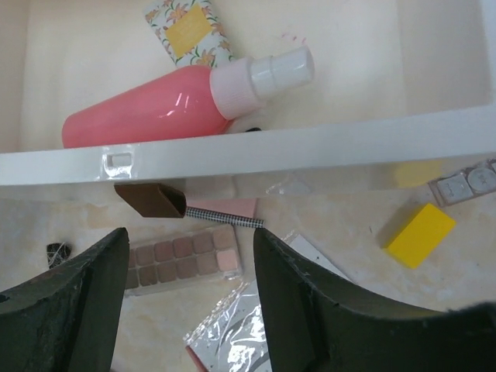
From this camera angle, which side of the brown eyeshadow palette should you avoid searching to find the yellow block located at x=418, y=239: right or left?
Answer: left
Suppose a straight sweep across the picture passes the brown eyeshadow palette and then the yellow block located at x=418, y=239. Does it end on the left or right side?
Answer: right
